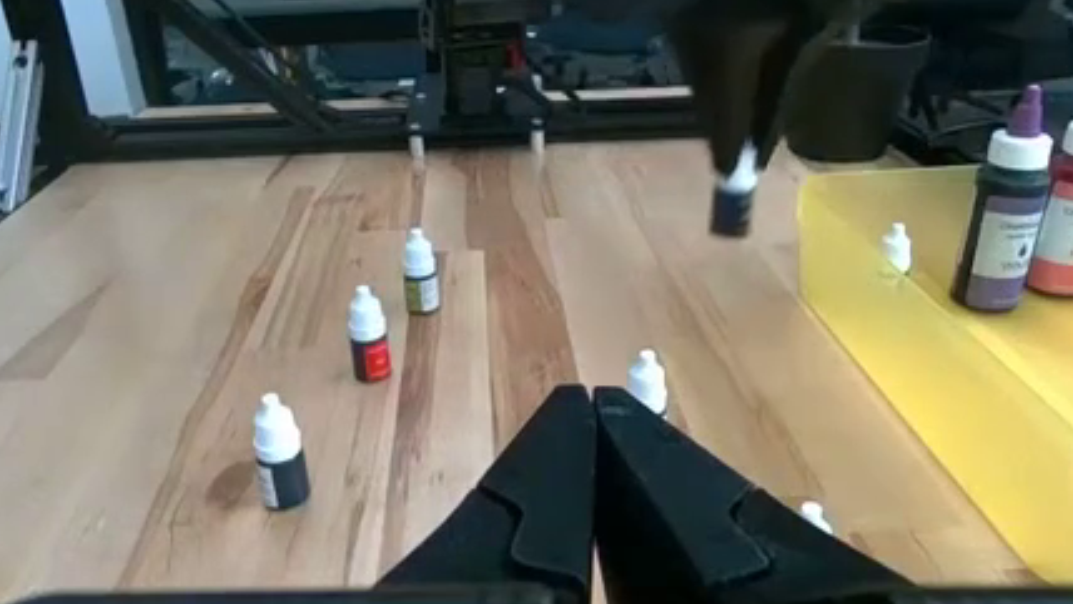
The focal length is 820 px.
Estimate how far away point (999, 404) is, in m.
0.292
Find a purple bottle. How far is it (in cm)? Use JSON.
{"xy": [1011, 179], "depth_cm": 41.9}
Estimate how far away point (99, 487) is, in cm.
34.1
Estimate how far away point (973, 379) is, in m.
0.306
